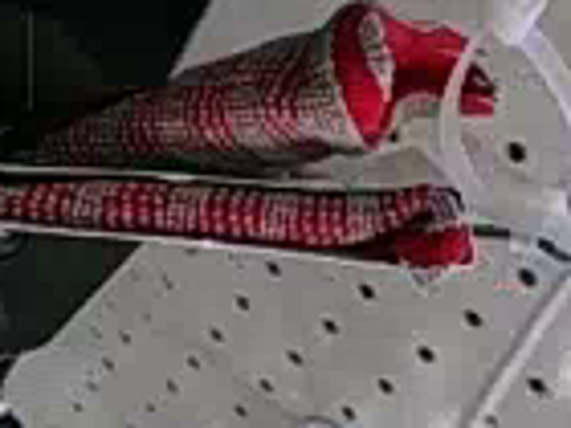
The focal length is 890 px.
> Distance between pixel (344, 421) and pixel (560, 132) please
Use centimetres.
17.1
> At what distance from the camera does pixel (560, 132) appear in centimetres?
22.6
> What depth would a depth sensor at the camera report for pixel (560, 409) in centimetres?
27.5
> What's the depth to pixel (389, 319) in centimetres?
30.7
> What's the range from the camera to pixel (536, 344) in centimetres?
26.7
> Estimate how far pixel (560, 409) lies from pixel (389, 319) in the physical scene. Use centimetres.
6.6
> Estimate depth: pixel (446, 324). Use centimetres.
29.0
